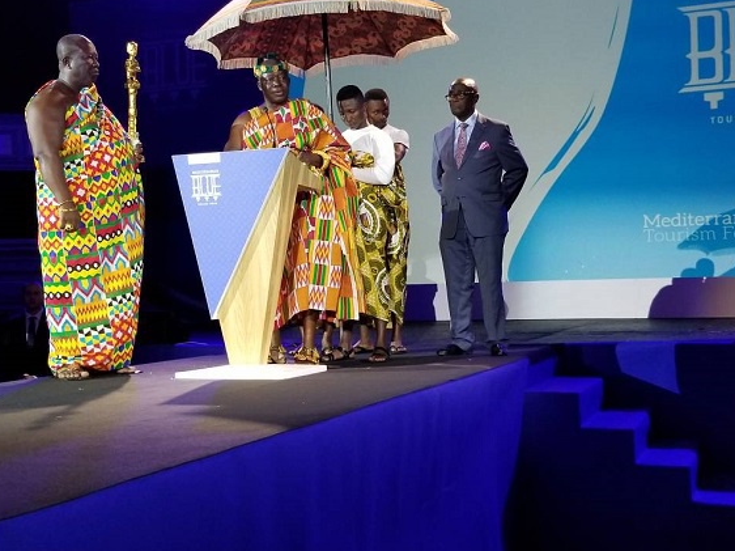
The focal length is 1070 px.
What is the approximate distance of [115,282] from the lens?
4.71m

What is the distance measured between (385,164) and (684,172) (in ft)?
13.5

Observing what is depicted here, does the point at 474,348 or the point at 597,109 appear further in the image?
the point at 597,109

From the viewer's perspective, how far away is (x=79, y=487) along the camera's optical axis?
2.01 meters

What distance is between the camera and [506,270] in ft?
31.3

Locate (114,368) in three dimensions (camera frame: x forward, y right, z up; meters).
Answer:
(4.78, -1.13, -0.41)

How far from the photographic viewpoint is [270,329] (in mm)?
4403

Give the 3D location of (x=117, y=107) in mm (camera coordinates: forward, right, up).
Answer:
(11389, -2659, 1778)

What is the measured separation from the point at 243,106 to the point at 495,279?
19.3 feet

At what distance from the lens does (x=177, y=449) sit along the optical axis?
245 centimetres

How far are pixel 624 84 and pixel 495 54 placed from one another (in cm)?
120

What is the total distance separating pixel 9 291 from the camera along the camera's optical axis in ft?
31.6

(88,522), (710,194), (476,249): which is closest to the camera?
(88,522)

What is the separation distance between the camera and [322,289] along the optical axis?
4897 mm

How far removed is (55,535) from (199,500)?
431 mm

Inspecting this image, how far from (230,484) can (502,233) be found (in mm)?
3424

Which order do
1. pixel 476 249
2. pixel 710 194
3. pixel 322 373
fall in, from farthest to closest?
pixel 710 194, pixel 476 249, pixel 322 373

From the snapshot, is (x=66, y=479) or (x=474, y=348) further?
(x=474, y=348)

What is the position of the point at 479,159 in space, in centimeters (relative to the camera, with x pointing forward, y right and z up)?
(549, 57, 60)

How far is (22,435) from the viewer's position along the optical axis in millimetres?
2868

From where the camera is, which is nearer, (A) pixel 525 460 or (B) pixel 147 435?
(B) pixel 147 435

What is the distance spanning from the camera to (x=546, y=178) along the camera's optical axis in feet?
30.9

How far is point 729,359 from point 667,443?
21.1 inches
